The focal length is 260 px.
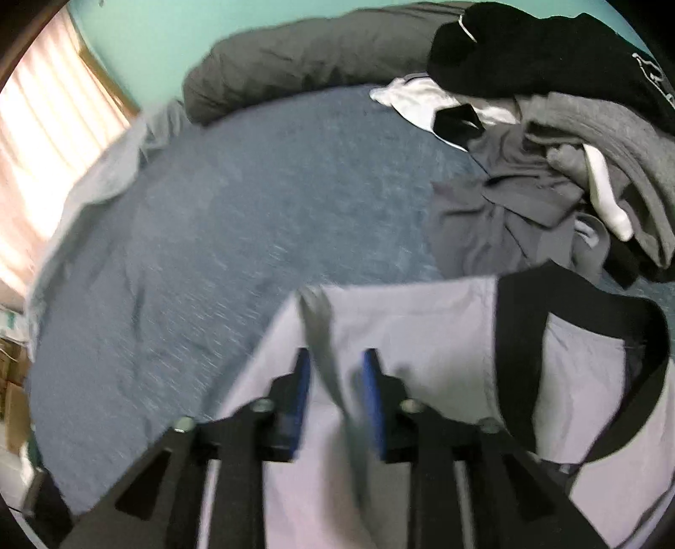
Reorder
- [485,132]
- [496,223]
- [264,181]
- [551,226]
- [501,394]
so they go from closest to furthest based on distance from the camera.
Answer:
1. [501,394]
2. [551,226]
3. [496,223]
4. [485,132]
5. [264,181]

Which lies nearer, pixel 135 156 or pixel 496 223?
pixel 496 223

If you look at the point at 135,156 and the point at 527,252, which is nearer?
the point at 527,252

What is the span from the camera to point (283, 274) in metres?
0.220

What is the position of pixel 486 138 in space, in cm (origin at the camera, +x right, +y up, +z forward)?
(15.7, 14.7, 21.6)

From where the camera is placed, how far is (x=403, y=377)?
0.440ft

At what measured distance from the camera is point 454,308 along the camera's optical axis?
0.467 ft

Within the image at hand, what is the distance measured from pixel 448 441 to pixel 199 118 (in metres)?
0.779

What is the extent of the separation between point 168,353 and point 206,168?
1.106ft

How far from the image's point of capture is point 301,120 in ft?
1.232

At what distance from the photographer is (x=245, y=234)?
0.265 m

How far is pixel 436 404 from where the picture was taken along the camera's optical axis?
0.121 m

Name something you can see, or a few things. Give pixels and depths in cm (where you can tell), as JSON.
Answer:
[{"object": "grey fabric", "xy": [324, 338], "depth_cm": 16.4}, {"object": "dark grey pillow", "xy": [294, 54]}, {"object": "black collar band", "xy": [519, 346]}]

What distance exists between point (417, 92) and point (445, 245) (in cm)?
26.7

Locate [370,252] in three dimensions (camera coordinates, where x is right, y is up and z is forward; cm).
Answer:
(2.7, 1.8, 20.7)

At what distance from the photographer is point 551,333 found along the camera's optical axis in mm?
119

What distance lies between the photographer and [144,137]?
62.9 cm

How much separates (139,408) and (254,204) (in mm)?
269
